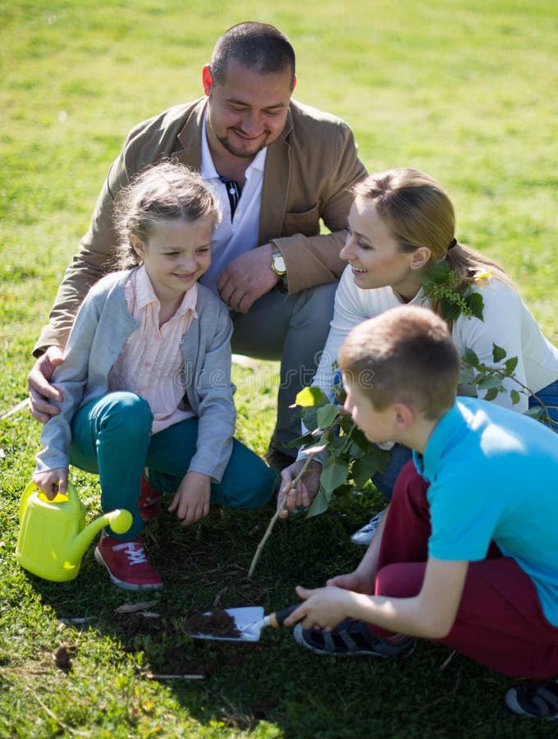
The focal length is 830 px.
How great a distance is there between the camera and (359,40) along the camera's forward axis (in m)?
12.9

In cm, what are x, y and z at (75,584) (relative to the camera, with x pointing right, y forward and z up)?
(-70, 286, -74)

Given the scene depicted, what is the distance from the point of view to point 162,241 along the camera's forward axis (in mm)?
2889

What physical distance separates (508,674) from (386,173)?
1.65m

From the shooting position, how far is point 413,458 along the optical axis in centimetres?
254

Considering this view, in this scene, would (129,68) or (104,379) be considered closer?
(104,379)

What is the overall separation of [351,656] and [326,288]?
1.51m

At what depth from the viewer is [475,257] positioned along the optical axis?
2938mm

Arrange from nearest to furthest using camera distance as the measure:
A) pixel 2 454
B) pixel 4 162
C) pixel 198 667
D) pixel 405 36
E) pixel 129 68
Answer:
pixel 198 667, pixel 2 454, pixel 4 162, pixel 129 68, pixel 405 36

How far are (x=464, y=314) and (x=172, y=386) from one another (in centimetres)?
110

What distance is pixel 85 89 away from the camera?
31.8 ft

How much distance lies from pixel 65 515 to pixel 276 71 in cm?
193

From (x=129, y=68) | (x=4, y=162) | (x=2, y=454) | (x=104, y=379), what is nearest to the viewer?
(x=104, y=379)

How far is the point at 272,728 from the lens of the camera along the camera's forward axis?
2281 millimetres

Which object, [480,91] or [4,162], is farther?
[480,91]

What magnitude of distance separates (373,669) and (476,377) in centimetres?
97

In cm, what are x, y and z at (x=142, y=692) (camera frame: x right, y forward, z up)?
(-40, 240, -94)

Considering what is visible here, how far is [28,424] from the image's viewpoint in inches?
148

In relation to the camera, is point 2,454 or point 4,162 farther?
point 4,162

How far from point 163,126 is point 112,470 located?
1.54 meters

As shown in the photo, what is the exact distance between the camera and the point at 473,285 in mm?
2811

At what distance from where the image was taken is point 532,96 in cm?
1069

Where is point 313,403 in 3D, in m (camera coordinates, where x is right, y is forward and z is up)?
(0.11, 2.72, -0.11)
